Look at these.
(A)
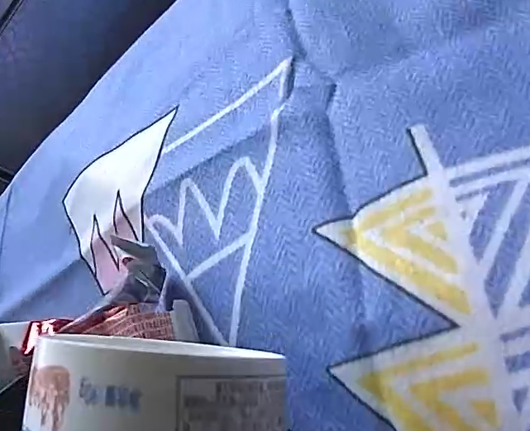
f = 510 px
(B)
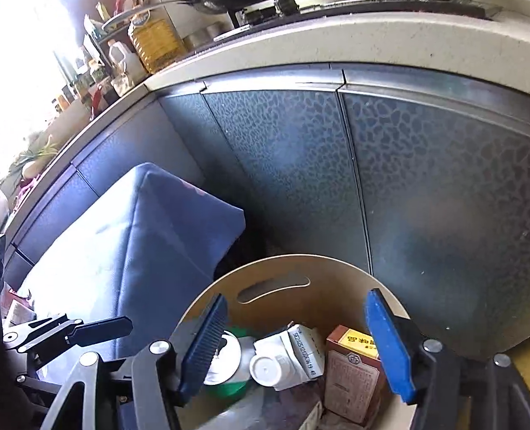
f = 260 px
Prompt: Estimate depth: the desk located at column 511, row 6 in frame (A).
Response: 121 millimetres

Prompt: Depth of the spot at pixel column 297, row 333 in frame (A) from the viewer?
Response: 127 millimetres

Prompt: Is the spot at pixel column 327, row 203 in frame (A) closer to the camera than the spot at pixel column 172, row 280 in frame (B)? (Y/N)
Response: Y

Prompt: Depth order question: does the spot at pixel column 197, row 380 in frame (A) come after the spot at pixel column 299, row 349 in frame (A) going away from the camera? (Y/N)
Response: N

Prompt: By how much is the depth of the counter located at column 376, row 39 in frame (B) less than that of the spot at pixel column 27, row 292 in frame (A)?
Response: 83 millimetres

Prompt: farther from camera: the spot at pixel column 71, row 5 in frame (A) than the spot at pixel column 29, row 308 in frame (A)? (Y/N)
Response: Y

